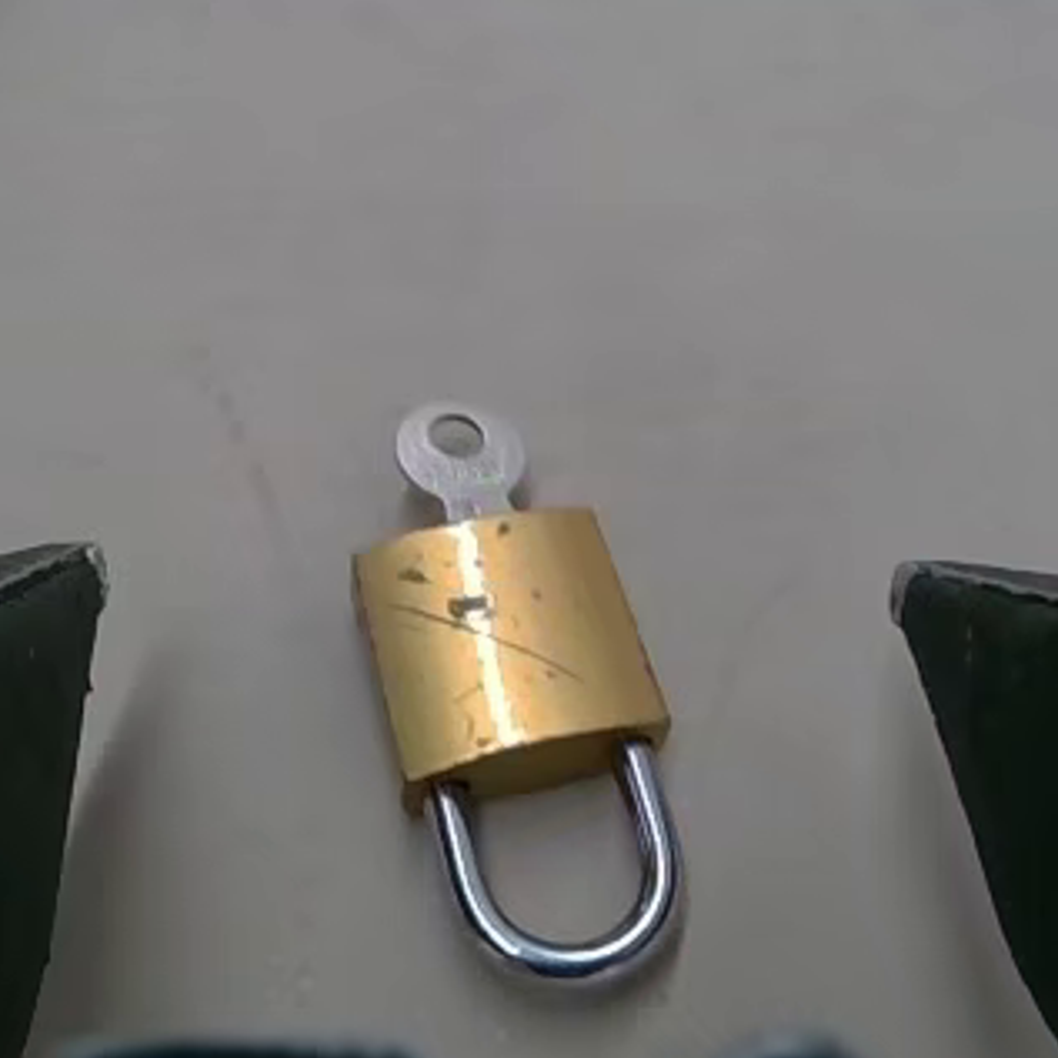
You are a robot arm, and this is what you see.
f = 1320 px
<question>pos of the brass padlock relative to cam, x right, y up, z backward, in centimetres</question>
<answer>[0.8, -1.2, -10.5]</answer>
<question>How many centimetres is the small silver key from the camera along each axis? The axes are x right, y up, z backward; give signed x, y, z.</question>
<answer>[0.4, 0.7, -12.6]</answer>
